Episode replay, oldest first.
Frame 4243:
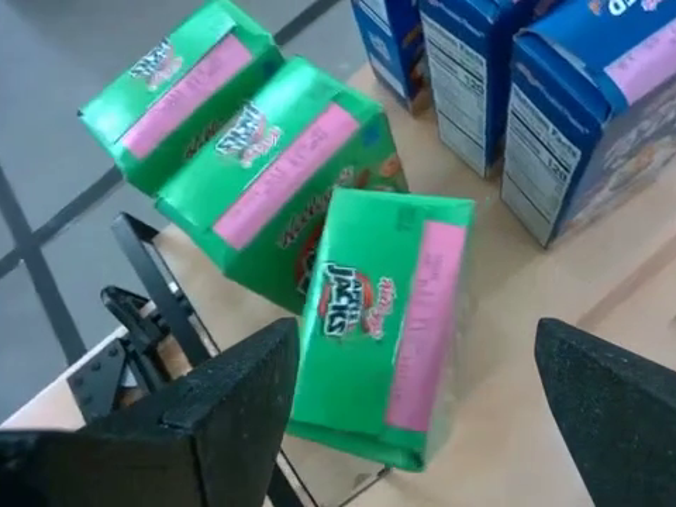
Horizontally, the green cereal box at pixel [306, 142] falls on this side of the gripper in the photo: left
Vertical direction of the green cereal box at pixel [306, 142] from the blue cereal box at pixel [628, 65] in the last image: down
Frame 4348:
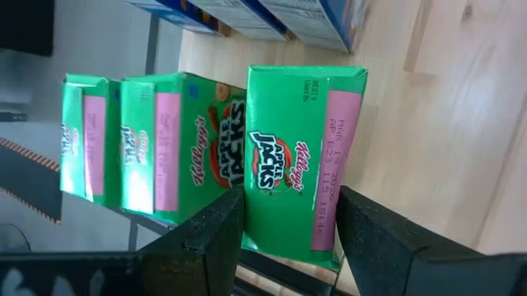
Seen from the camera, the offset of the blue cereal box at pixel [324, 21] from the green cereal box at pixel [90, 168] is 127 mm right, 76 mm up and 8 mm back.
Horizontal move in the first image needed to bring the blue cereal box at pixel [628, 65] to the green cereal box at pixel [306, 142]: left.
